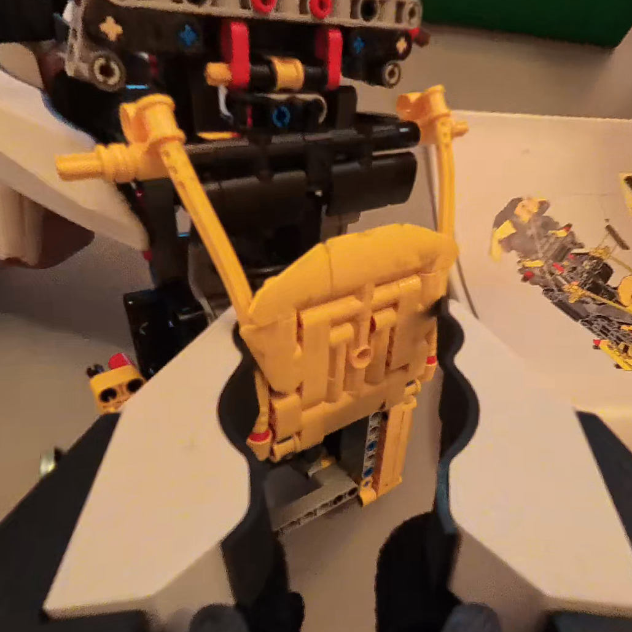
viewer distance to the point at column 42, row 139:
128 millimetres
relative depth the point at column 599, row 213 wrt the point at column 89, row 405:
61 millimetres
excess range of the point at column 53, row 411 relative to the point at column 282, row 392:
144 millimetres
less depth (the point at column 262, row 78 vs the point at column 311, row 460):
the point at column 262, row 78
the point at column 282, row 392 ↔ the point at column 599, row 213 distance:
302 millimetres
